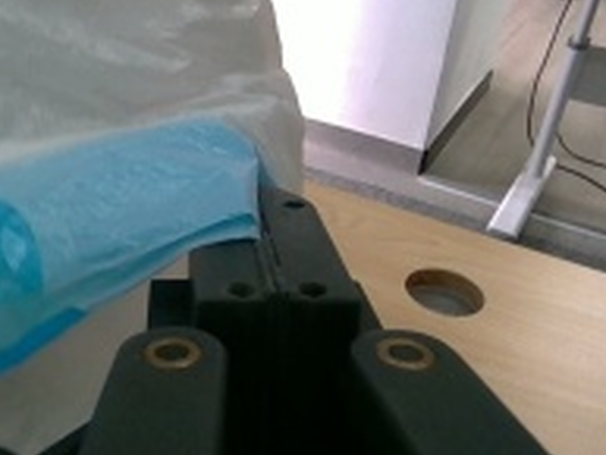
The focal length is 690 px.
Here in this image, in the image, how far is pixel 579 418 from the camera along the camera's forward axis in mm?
387

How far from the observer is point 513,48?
2928 millimetres

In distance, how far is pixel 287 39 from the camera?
1920mm

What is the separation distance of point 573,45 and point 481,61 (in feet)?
1.732

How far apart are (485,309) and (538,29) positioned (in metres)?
3.026

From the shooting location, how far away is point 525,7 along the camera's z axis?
139.03 inches

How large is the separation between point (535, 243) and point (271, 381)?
1.745 meters

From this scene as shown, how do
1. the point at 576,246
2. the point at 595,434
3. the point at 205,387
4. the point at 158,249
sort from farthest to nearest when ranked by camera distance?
the point at 576,246
the point at 595,434
the point at 158,249
the point at 205,387

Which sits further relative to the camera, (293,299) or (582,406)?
(582,406)

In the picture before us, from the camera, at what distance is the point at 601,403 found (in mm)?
400

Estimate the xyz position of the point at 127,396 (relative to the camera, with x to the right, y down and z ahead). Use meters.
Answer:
(-0.016, 0.015, 0.061)

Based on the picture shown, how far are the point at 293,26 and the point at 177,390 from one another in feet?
6.316

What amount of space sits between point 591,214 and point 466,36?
568mm

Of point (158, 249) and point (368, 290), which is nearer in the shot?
point (158, 249)

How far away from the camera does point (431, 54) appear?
178.6cm

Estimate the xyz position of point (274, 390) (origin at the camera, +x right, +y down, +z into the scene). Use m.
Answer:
(-0.004, 0.019, 0.079)

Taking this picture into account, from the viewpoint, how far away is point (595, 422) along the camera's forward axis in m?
0.387

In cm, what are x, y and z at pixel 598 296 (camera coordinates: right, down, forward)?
(18.8, 4.4, 48.4)

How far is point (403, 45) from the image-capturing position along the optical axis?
5.915 feet

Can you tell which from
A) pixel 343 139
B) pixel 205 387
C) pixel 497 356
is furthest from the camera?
pixel 343 139

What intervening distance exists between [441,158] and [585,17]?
51.3 cm

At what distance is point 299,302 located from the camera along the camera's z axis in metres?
0.079

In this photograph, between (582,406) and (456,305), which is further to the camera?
(456,305)
